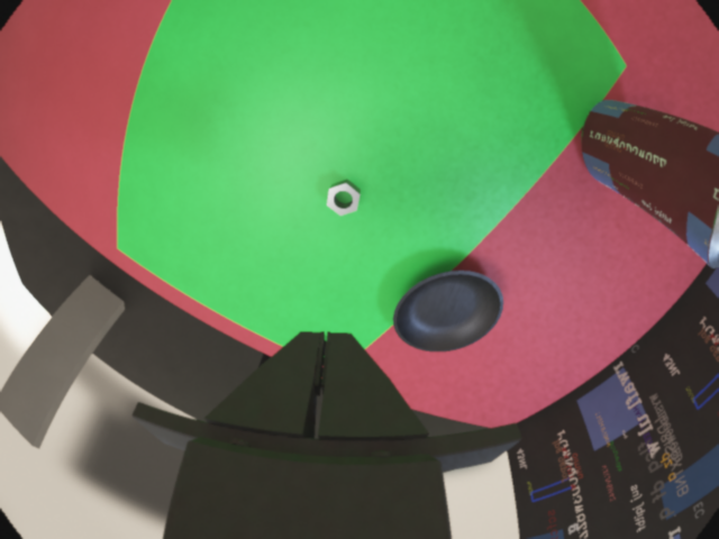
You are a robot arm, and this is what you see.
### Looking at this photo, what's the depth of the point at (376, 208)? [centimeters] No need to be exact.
18 centimeters

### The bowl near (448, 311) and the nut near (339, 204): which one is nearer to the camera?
the nut

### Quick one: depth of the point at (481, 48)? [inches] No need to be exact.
4 inches

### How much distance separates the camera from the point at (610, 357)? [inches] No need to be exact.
11 inches

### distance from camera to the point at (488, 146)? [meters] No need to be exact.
0.14 meters

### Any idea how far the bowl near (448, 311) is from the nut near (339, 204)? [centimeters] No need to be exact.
13 centimeters

